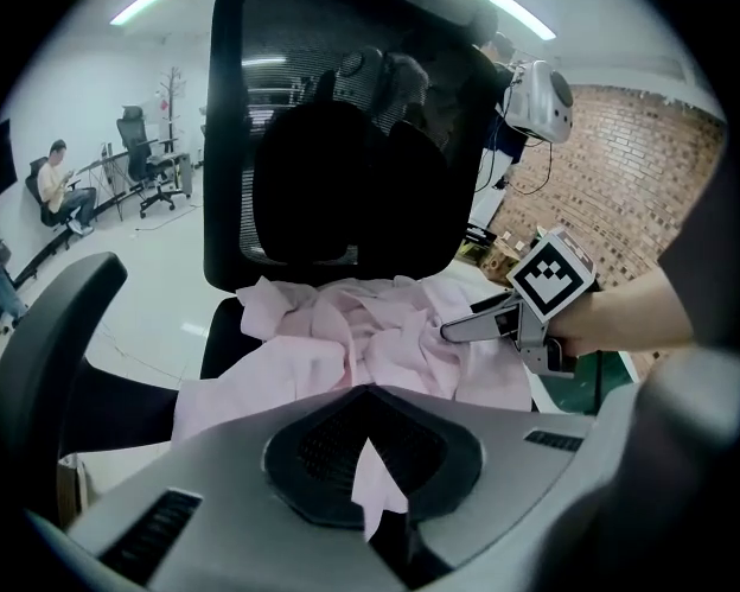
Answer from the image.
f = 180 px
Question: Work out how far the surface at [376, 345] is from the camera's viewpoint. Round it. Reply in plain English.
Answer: The distance between the lens and the surface at [376, 345] is 0.22 meters.

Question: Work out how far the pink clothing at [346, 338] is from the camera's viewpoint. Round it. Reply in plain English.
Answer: The distance between the lens and the pink clothing at [346, 338] is 0.20 meters.

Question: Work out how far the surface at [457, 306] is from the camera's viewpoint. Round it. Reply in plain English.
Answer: The distance between the lens and the surface at [457, 306] is 0.26 meters.

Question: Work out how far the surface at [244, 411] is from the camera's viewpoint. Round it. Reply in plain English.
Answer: The distance between the lens and the surface at [244, 411] is 0.12 meters.

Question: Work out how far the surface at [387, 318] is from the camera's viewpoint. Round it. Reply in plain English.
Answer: The distance between the lens and the surface at [387, 318] is 0.26 meters.

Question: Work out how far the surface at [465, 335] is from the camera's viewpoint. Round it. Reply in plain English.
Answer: The distance between the lens and the surface at [465, 335] is 0.22 meters.

